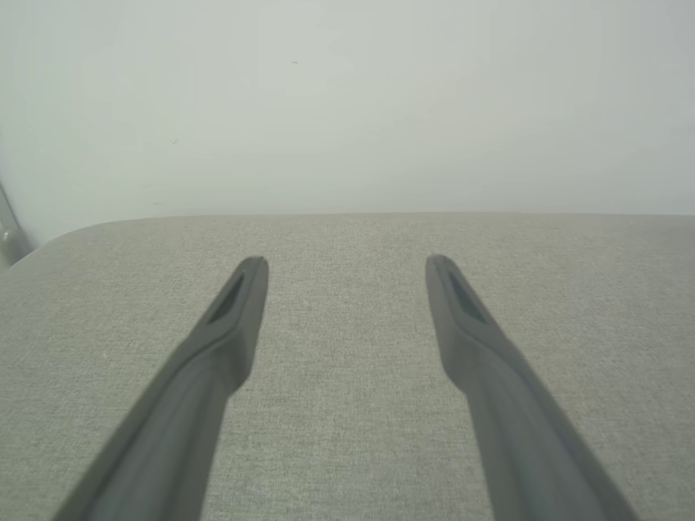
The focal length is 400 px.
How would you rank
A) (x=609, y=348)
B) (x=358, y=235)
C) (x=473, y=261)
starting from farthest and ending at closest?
(x=358, y=235), (x=473, y=261), (x=609, y=348)

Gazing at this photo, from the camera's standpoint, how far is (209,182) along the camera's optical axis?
0.709m

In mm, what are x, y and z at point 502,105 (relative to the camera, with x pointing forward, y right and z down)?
(607, 241, -244)

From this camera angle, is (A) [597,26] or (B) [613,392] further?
(A) [597,26]

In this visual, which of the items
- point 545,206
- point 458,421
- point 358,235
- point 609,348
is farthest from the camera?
point 545,206

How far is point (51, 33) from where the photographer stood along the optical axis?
23.17 inches

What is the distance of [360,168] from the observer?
673mm

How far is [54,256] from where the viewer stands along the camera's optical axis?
1.449ft

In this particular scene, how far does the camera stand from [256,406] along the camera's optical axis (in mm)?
250

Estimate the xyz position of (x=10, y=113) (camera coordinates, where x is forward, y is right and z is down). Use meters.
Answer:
(0.660, -0.566, -0.247)

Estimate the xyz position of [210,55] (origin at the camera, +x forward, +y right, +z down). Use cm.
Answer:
(59.5, -20.7, -31.1)

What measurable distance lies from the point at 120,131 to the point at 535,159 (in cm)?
69.3

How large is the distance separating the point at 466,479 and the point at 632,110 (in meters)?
0.654

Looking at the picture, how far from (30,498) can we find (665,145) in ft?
2.835

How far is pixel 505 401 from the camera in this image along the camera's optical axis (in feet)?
0.211

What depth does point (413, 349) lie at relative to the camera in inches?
11.18

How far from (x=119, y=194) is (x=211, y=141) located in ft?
0.698

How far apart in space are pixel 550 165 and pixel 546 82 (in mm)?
136

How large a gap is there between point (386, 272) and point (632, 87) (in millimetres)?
536

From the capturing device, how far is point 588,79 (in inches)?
22.84

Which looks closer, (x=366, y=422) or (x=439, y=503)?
(x=439, y=503)

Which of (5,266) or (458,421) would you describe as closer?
(458,421)

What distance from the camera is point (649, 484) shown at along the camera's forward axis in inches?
7.94
